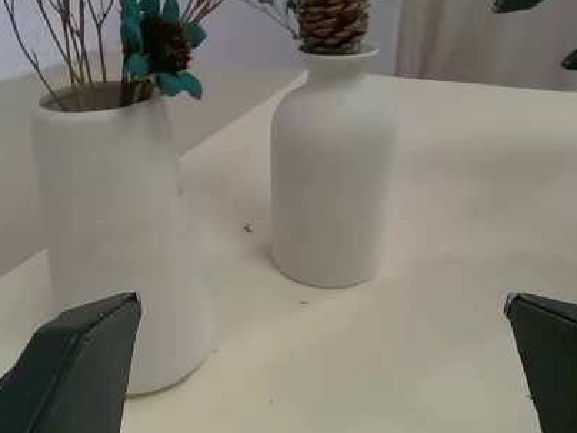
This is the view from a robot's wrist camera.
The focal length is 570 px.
If I'm looking through this camera, how far away is the spot at <54, 355>?
7.0 cm
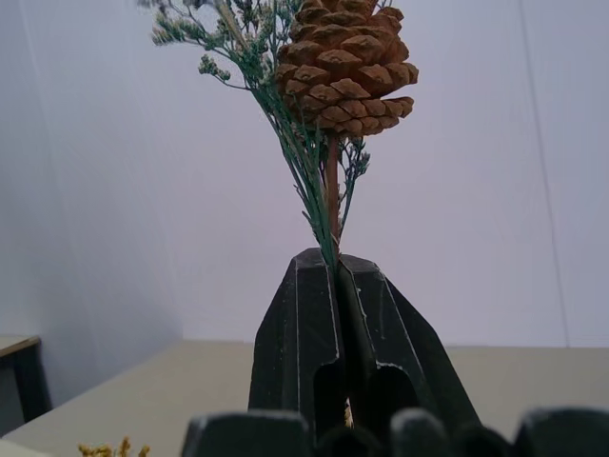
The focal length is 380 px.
If I'm looking through this camera, how far away is the spot at <558, 181>?
52.8 cm
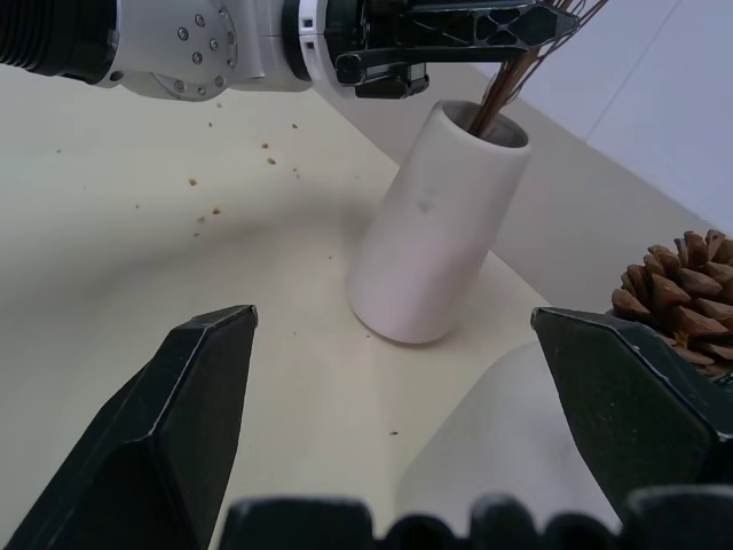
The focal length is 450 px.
If I'm looking through this camera, how far away is the spot at <597, 445>?
8.0 cm
